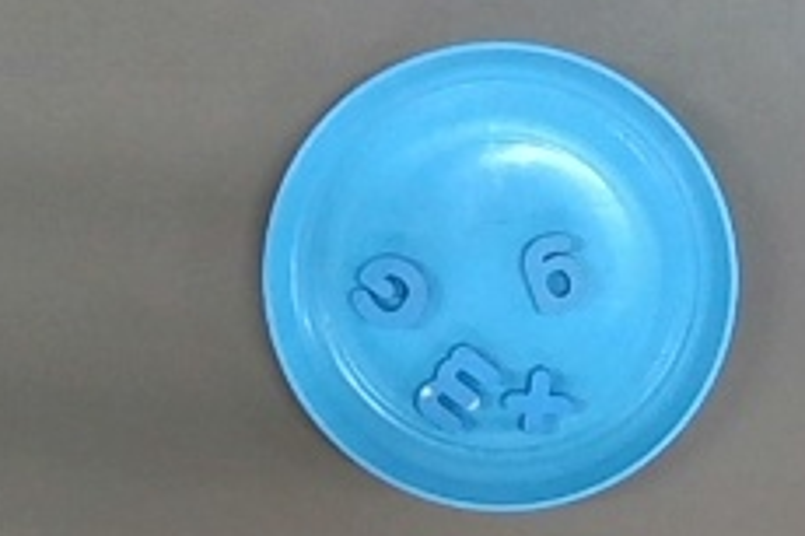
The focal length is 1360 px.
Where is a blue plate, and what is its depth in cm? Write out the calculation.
Pixel: (502, 253)
Opposite edges: (334, 110), (668, 444)
Size in the image = sqrt((668 - 334)^2 + (444 - 110)^2) = 472 px
True size ≈ 19.7 cm
Depth = focal length * true size / size in the image = 1360 * 19.7 / 472 = 56.8 cm
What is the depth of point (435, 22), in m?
0.562
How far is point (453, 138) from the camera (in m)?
0.566
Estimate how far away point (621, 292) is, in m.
0.586
